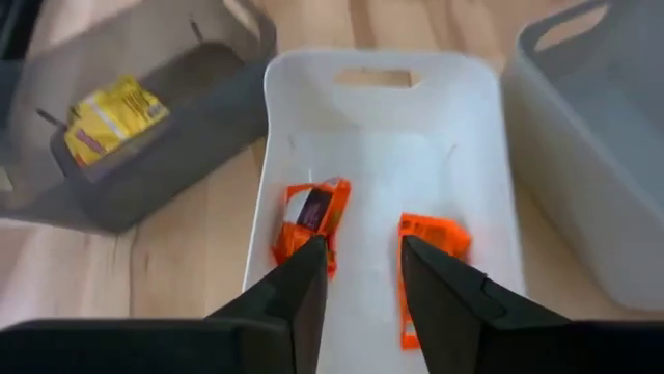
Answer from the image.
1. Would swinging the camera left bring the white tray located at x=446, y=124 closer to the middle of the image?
No.
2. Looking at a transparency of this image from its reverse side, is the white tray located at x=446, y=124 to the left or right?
Left.
